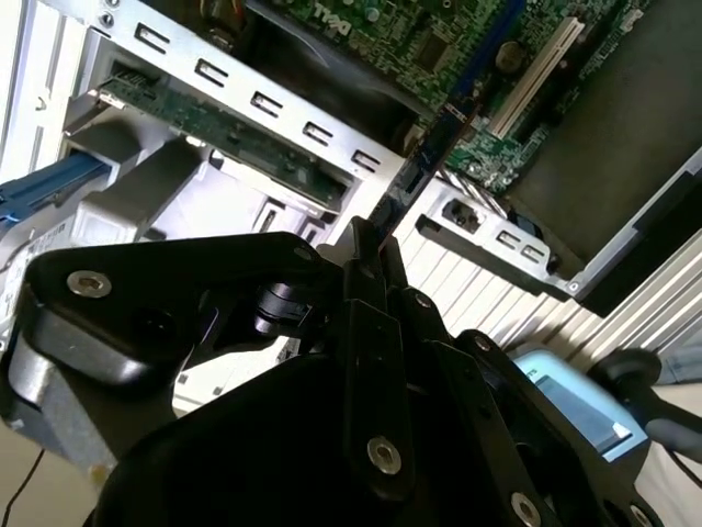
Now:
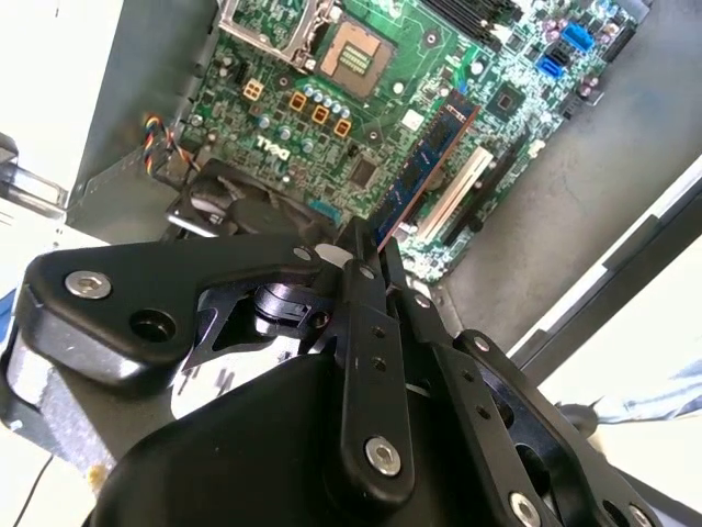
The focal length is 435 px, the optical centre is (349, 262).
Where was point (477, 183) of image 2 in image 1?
[562, 62]
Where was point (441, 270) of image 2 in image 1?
[510, 177]
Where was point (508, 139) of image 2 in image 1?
[599, 10]
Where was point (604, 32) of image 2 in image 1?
out of view
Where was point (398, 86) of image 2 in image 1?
out of view
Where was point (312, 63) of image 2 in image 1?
out of view
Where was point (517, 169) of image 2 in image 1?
[605, 49]
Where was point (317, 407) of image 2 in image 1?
on the gripper
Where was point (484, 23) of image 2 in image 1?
out of view
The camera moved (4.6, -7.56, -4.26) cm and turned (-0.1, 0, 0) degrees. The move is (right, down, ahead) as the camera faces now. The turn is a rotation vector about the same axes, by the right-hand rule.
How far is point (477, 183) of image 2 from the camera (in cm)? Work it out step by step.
Match in image 1: (562, 62)
Lens distortion: small
Without the rotation = (562, 62) rotated by (0.1, 0, 0) degrees = (562, 61)
Parallax in y = 61 - 183 = -122 px
Pixels from centre = 61 - 262 = -201 px
Depth = (focal length × move down - pixels from centre × move ahead) / parallax = (435 × (-7.56) - (-201) × (-4.26)) / (-122) = (-3288.6 - 856.26) / (-122) = -4144.86 / (-122) = 34.0 cm
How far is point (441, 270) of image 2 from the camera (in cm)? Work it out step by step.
Match in image 1: (510, 177)
Lens distortion: small
Without the rotation = (510, 177) rotated by (0.1, 0, 0) degrees = (510, 176)
Parallax in y = 176 - 270 = -94 px
Pixels from centre = 176 - 262 = -86 px
Depth = (focal length × move down - pixels from centre × move ahead) / parallax = (435 × (-7.56) - (-86) × (-4.26)) / (-94) = (-3288.6 - 366.36) / (-94) = -3654.96 / (-94) = 38.9 cm
